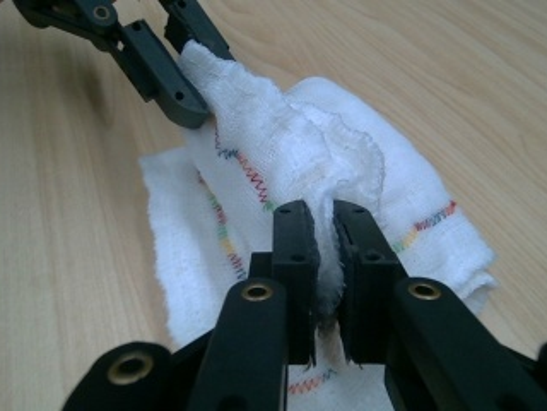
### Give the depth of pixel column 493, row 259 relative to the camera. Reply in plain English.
About 6.6 in from the camera.

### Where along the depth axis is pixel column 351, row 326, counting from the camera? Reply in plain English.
About 3.0 in.

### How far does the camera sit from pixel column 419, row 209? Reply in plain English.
Estimated at 6.3 in.

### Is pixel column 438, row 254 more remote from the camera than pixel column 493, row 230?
No

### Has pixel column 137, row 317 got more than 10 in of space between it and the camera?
No

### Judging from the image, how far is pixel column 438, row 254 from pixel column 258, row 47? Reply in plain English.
Around 8.2 in, point to point.

